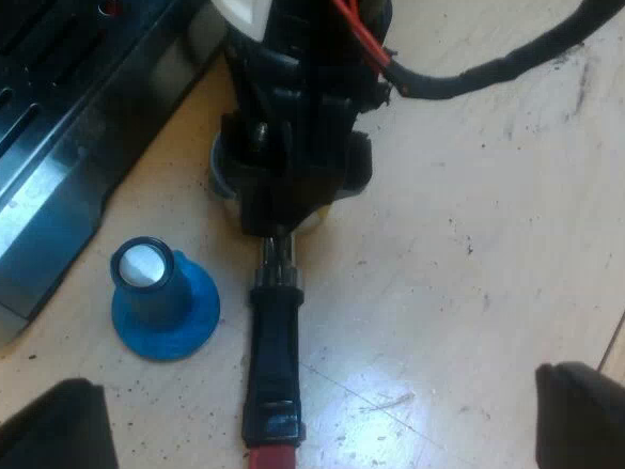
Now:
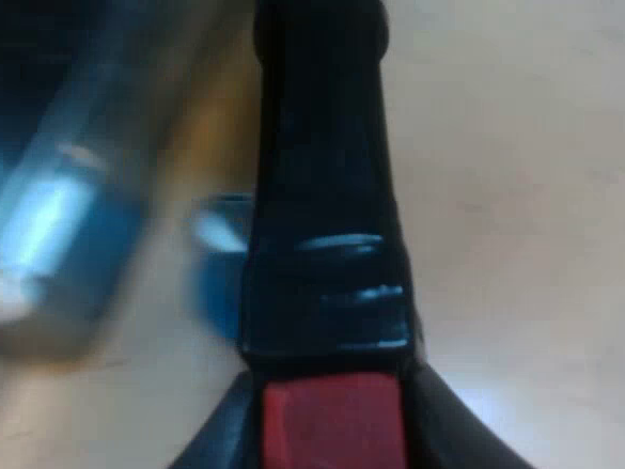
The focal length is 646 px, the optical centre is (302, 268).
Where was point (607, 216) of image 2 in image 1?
[457, 274]
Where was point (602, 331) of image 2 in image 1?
[435, 368]
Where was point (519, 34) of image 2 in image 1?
[415, 111]
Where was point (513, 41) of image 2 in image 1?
[409, 116]
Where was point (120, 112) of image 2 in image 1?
[58, 144]
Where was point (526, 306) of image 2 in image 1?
[379, 340]
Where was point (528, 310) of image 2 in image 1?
[380, 344]
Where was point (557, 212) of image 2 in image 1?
[418, 266]
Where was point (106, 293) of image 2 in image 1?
[30, 290]
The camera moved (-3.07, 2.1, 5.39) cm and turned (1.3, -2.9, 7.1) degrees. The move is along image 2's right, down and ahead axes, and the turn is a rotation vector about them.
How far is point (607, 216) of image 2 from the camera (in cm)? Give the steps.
Same point in image 1: (457, 274)
Lens distortion: small
With the camera's turn undone = (457, 274) rotated by (-1.3, 2.9, -7.1) degrees = (492, 267)
Shift in x = 492 − 607 = -115 px
Pixels from centre = 492 − 302 = 190 px
Depth = (focal length × move right − pixels from centre × move ahead) ÷ shift = (646 × (-3.07) − 190 × 5.39) ÷ (-115) = (-1983.22 − 1024.1) ÷ (-115) = -3007.32 ÷ (-115) = 26.2 cm
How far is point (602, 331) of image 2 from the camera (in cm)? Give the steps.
Same point in image 1: (435, 368)
Lens distortion: small
With the camera's turn undone = (435, 368) rotated by (-1.3, 2.9, -7.1) degrees = (482, 365)
Shift in x = 482 − 602 = -120 px
Pixels from centre = 482 − 302 = 180 px
Depth = (focal length × move right − pixels from centre × move ahead) ÷ shift = (646 × (-3.07) − 180 × 5.39) ÷ (-120) = (-1983.22 − 970.2) ÷ (-120) = -2953.42 ÷ (-120) = 24.6 cm
